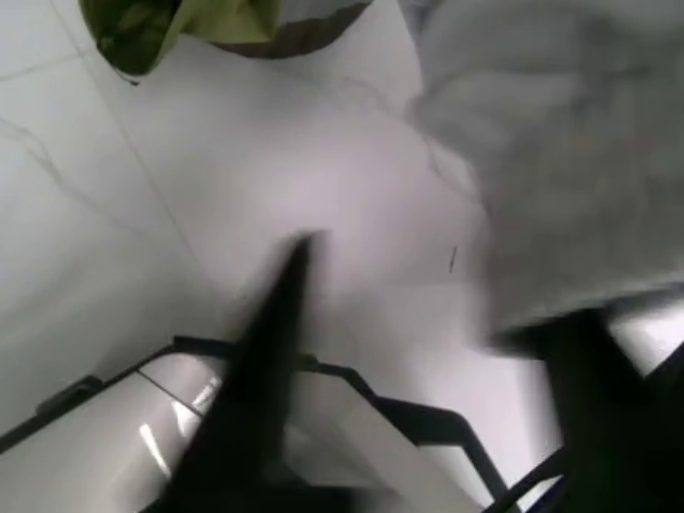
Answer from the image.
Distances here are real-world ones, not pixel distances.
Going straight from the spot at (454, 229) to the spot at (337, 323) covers 22.5cm.
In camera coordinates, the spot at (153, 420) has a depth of 37.0cm.
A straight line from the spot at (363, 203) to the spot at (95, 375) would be 39.2cm long.
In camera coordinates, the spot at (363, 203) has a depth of 70.2cm.
